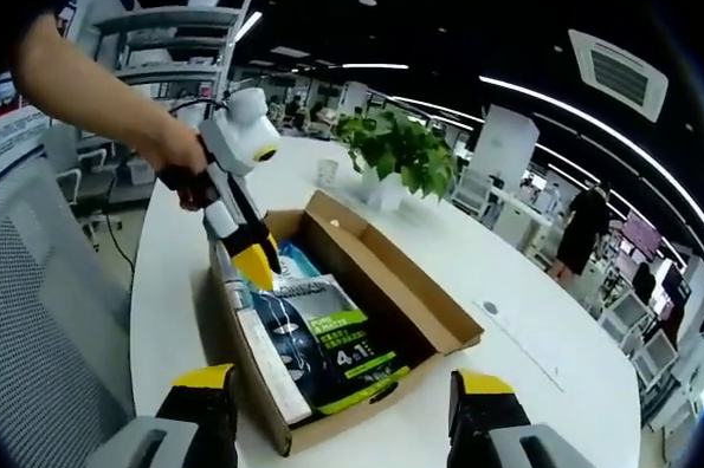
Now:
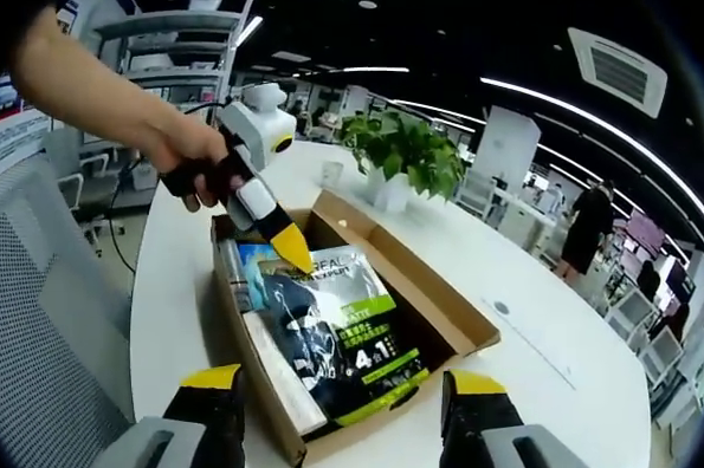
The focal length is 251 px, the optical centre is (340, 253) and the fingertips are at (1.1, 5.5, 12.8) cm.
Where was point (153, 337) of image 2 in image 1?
[152, 332]
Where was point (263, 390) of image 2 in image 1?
[254, 382]
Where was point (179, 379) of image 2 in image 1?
[172, 379]
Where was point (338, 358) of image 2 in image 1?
[321, 357]
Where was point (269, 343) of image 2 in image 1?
[260, 339]
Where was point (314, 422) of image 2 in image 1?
[300, 413]
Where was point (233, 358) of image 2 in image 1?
[228, 353]
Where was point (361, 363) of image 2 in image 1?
[342, 361]
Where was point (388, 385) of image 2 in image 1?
[369, 380]
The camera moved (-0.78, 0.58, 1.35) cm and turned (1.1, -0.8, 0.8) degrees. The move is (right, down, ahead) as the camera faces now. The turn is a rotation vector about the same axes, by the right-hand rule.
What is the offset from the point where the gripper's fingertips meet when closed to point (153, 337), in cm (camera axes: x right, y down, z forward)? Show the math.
Same point in image 1: (152, 332)
Lens distortion: too large to triangulate
Depth by eye ≈ 21.1 cm
Right of the camera ≈ -20.9 cm
Down from the camera ≈ 9.4 cm
From the fingertips = (right, down, depth) - fingertips = (-20.9, 9.4, 21.1) - (1.1, 5.5, 12.8) = (-22.0, 3.9, 8.3) cm
Between the fingers? no
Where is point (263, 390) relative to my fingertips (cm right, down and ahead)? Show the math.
Same point in image 1: (254, 382)
Lens distortion: too large to triangulate
Depth by eye ≈ 16.6 cm
Right of the camera ≈ -6.0 cm
Down from the camera ≈ 10.6 cm
From the fingertips = (right, down, depth) - fingertips = (-6.0, 10.6, 16.6) - (1.1, 5.5, 12.8) = (-7.1, 5.1, 3.8) cm
Between the fingers? no
